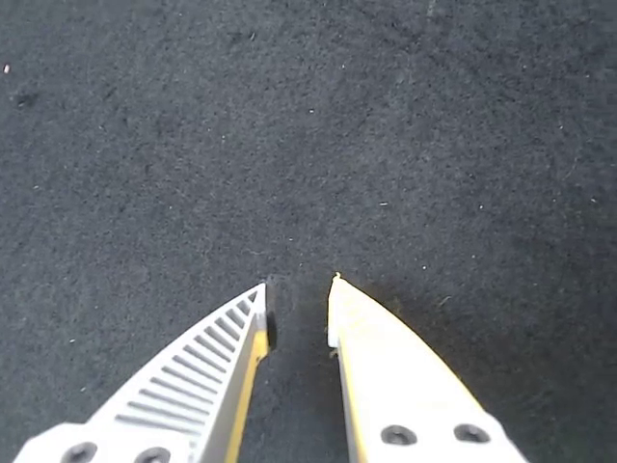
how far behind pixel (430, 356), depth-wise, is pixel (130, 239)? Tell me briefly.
Around 6.0 cm deeper.
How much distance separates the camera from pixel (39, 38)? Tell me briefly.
17.1 cm.
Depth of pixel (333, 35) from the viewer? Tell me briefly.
The depth is 16.6 cm.
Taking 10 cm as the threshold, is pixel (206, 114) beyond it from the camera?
yes
